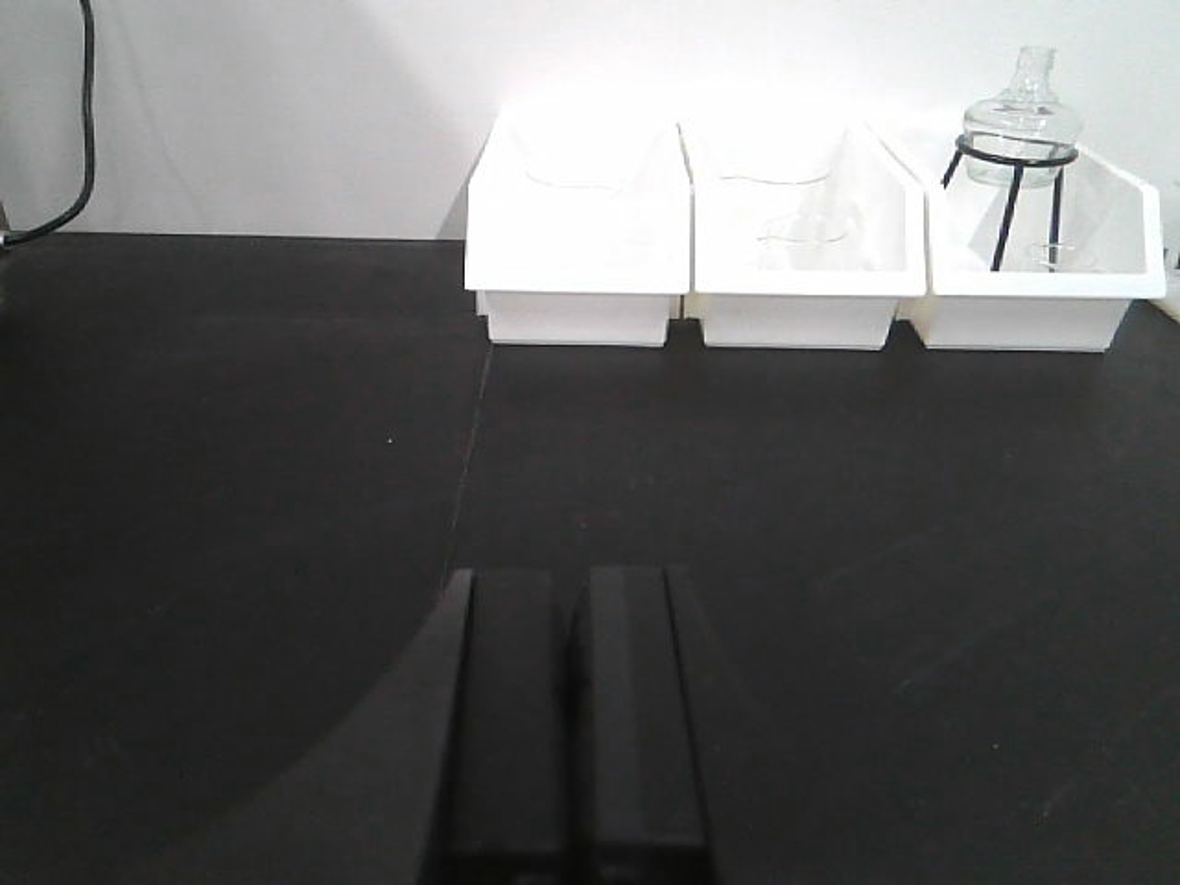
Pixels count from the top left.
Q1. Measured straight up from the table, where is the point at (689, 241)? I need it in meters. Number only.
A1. 0.078

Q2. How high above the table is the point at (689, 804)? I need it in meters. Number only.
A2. 0.242

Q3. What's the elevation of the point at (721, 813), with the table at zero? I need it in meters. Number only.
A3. 0.243

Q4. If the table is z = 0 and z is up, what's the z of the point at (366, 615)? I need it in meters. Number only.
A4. 0.000

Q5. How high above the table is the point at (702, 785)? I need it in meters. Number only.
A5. 0.242

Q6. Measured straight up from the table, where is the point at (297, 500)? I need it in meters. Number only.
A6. 0.000

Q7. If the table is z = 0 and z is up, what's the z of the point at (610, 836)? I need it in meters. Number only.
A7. 0.242

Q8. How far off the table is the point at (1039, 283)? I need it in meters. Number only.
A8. 0.061

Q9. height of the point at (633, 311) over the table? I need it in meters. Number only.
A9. 0.030

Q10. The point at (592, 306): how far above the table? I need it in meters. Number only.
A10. 0.033

